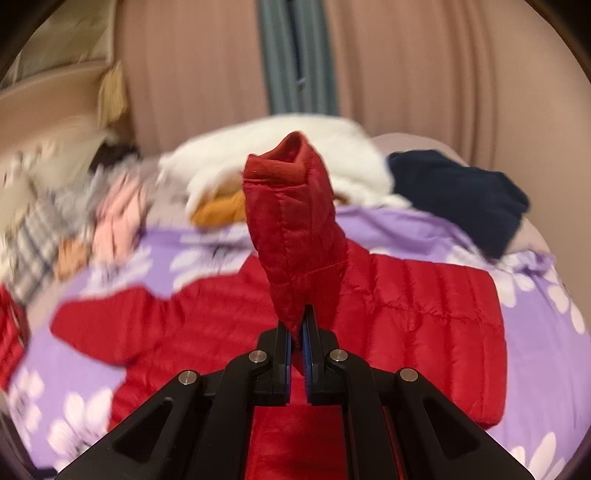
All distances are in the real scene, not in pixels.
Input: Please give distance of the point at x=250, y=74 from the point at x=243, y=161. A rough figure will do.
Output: A straight line from the point at x=250, y=74 to the point at x=243, y=161 would be 0.87 m long.
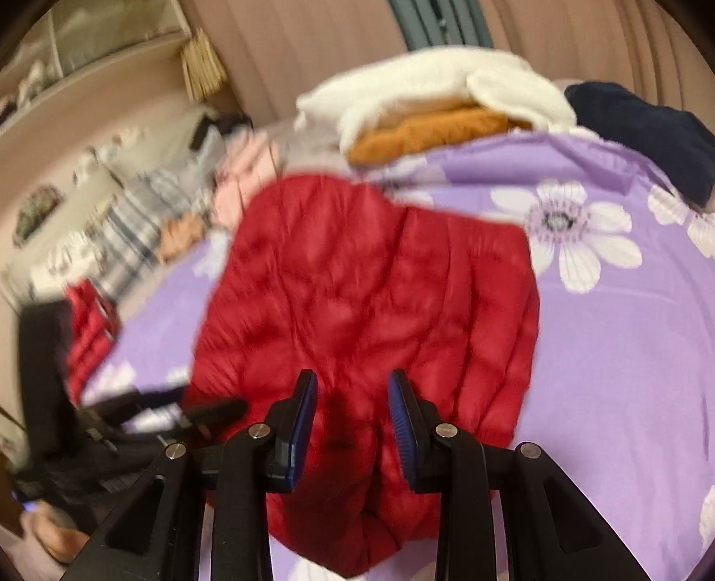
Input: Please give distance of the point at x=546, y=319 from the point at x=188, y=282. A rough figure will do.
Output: A straight line from the point at x=546, y=319 to the point at x=188, y=282 would be 0.62 m long.
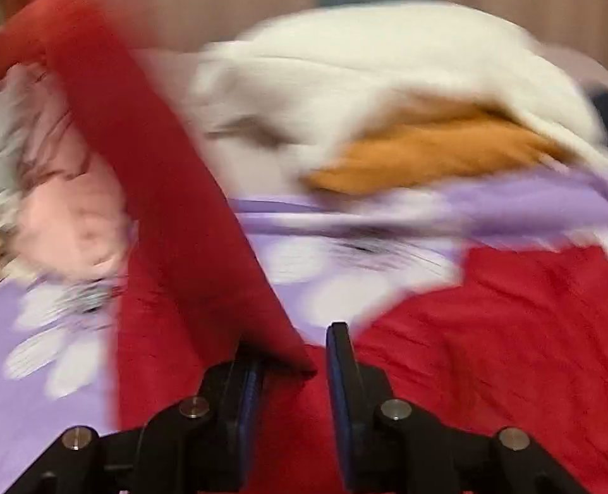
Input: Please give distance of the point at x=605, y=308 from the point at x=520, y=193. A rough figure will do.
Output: A straight line from the point at x=605, y=308 to the point at x=520, y=193 would be 0.17 m long.
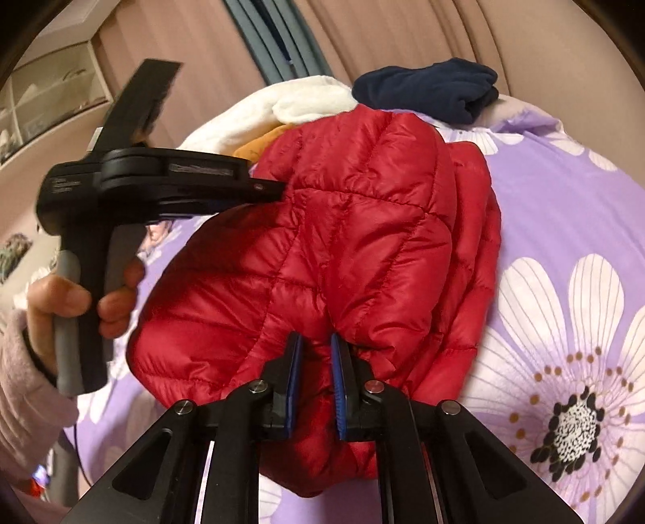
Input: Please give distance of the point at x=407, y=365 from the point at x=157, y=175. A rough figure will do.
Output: A straight line from the point at x=407, y=365 to the point at x=157, y=175 would be 0.14 m long.
